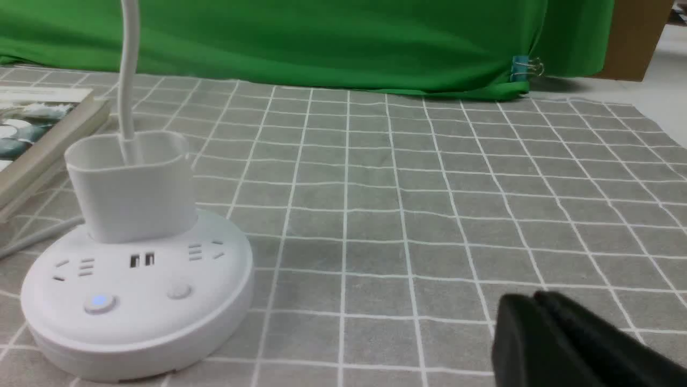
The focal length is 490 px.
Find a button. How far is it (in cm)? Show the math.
Pixel: (101, 302)
Endpoints: (84, 303), (115, 303)
Size in the image = 115 - 84 = 31 px
True size ≈ 1.7 cm
Depth = focal length × true size / size in the image = 490 × 1.7 / 31 = 26.9 cm
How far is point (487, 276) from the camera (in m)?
0.358
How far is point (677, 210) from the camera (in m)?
0.452
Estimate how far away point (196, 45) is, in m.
0.608
